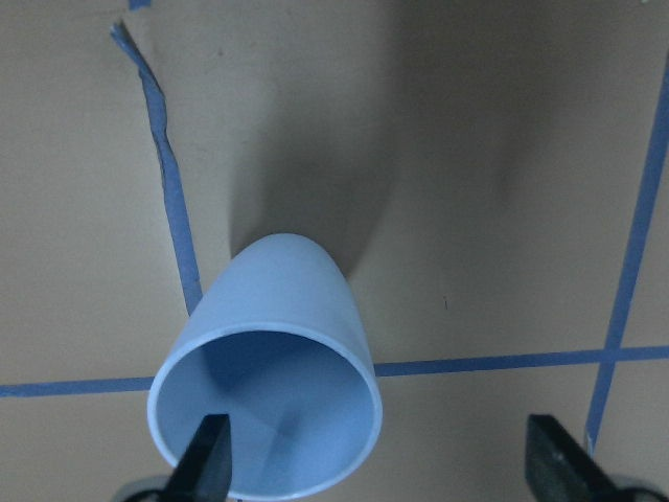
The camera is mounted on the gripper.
Q1. Please report the distance between the lens and the spot at pixel [329, 279]. A rough figure will do.
A1. The camera is 8 inches from the spot at pixel [329, 279].

Q2. depth of the spot at pixel [193, 245]
A rough figure will do.
A2. It's roughly 10 inches from the lens.

Q3. What's the camera's distance to the spot at pixel [349, 118]? A rough figure will do.
A3. Maybe 9 inches.

Q4. distance camera the spot at pixel [277, 466]
A rough figure will do.
A4. The spot at pixel [277, 466] sits about 7 inches away.

Q5. What's the depth of the spot at pixel [595, 300] in this frame? A rough figure will do.
A5. The camera is 11 inches from the spot at pixel [595, 300].

Q6. What's the distance to the spot at pixel [391, 480] from the camera position? A rough figure will do.
A6. Estimated at 13 inches.

Q7. The spot at pixel [439, 25] closer than 3.5 inches to the lens?
A7. No

Q8. From the spot at pixel [349, 118], how far is the spot at pixel [595, 300]? A rough figure will do.
A8. Around 7 inches.

